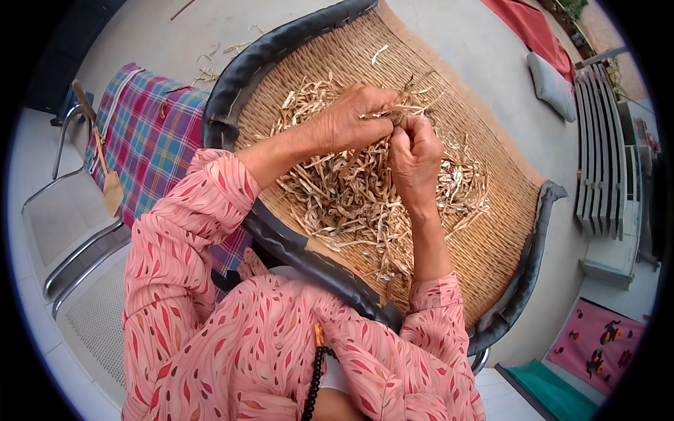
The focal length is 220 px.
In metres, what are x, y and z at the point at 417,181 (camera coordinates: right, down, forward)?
(0.089, -0.029, 0.226)

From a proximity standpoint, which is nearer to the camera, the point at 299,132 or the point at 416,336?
the point at 299,132

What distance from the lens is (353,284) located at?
27.8 centimetres

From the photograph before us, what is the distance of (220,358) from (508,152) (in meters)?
0.65

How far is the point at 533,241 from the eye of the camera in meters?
0.33

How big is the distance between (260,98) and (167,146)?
0.34 meters

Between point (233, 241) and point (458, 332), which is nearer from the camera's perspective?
point (458, 332)

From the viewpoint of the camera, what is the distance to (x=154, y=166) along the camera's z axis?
430 mm

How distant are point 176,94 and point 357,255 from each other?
2.090 ft

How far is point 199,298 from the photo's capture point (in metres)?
0.18

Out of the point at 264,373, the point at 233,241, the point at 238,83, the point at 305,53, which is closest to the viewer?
the point at 264,373

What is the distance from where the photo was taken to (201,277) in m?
0.17

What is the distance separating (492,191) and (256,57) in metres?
0.54

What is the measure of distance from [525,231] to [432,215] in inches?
13.67

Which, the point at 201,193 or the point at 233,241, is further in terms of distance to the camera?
the point at 233,241

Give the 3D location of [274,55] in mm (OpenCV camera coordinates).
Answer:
(-94, -230, 255)

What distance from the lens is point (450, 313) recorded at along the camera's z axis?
0.846 feet

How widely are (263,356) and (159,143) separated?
58.0cm

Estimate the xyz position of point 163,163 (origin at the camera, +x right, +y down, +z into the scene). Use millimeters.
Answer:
(-466, -121, 433)

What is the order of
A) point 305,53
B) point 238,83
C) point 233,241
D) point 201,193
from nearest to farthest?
1. point 201,193
2. point 238,83
3. point 305,53
4. point 233,241

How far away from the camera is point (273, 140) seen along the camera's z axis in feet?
0.64

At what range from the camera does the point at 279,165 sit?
0.655 feet

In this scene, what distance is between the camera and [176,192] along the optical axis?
166mm
